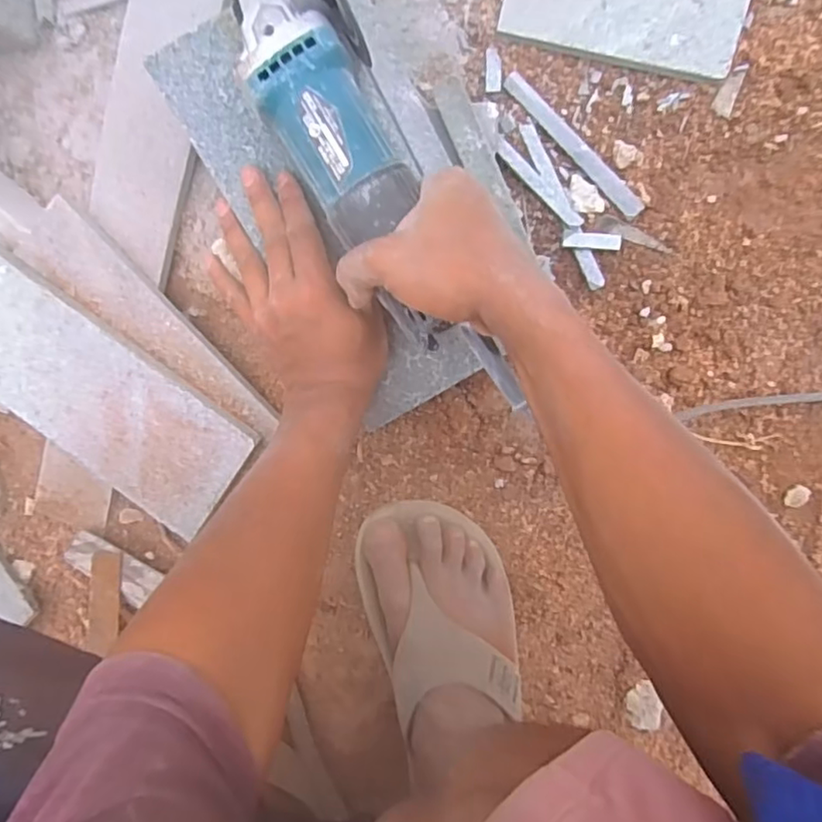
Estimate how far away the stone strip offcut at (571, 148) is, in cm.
48.1
